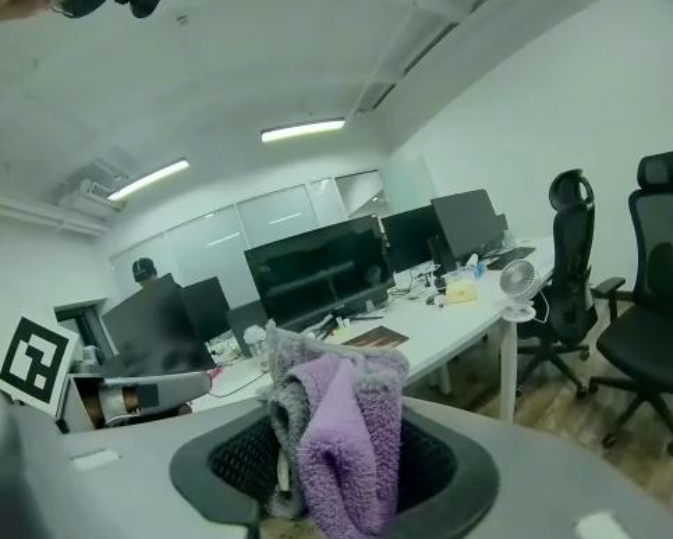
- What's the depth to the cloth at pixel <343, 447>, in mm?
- 54 mm
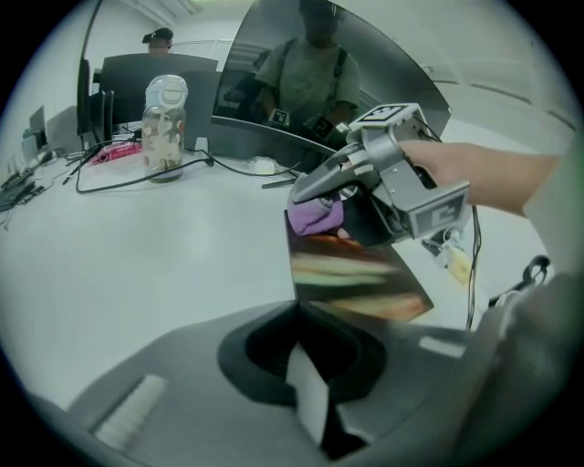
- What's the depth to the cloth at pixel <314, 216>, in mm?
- 171 mm
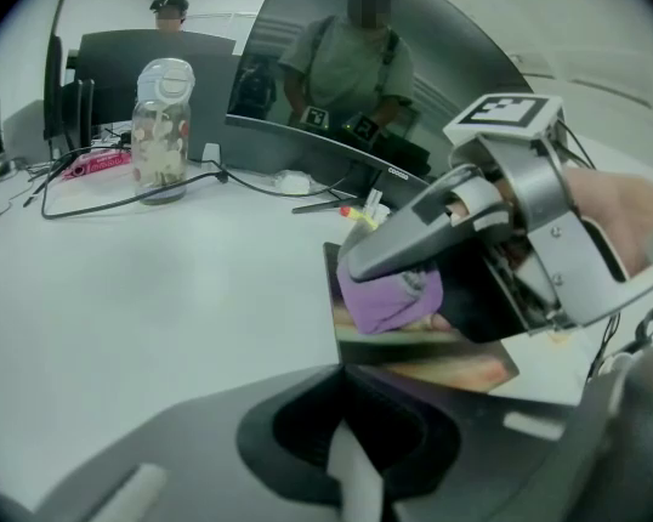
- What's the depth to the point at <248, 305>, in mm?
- 131 mm
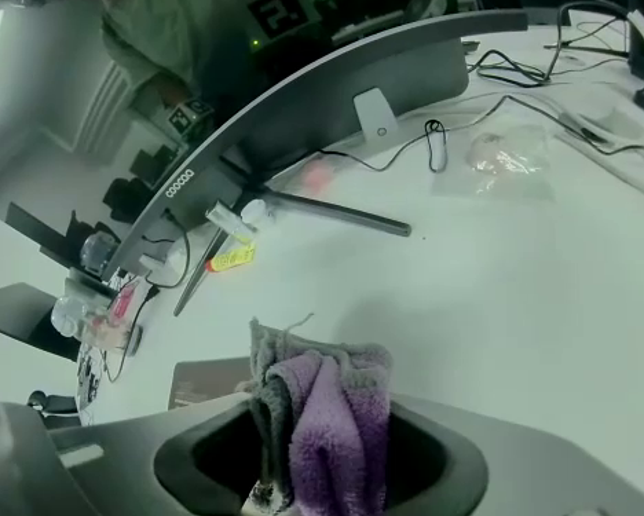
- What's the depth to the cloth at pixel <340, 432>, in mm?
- 58 mm
